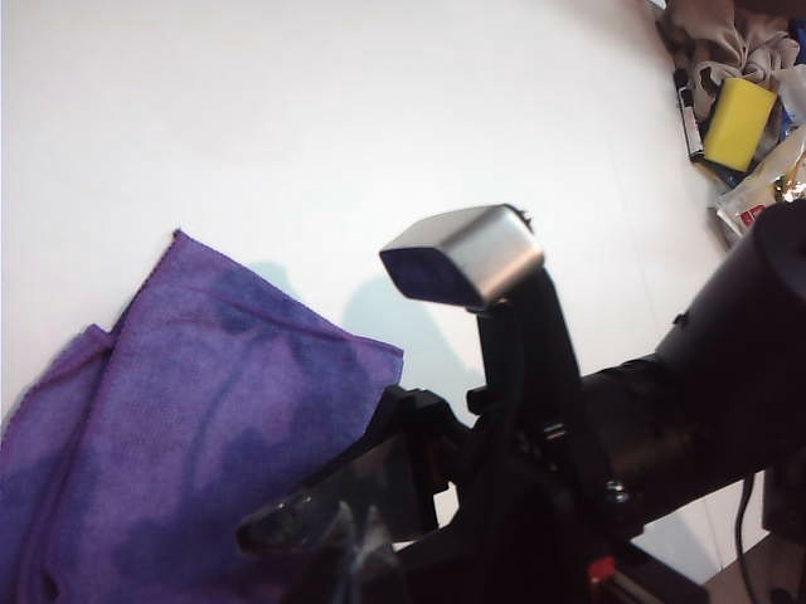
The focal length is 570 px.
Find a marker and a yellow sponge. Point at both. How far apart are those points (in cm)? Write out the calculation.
Marker: at (681, 78), depth ≈ 79.2 cm
Yellow sponge: at (739, 118), depth ≈ 74.5 cm
Difference across the image ≈ 8.8 cm
Depth difference = 79.2 - 74.5 = 4.7 cm
Total distance = √(difference across the image² + depth difference²) = √(8.8² + 4.7²) = 10.0 cm
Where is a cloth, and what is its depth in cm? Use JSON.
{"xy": [171, 422], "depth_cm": 24.7}
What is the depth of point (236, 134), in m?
0.32
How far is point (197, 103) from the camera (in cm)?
31.0
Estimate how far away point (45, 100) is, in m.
0.26
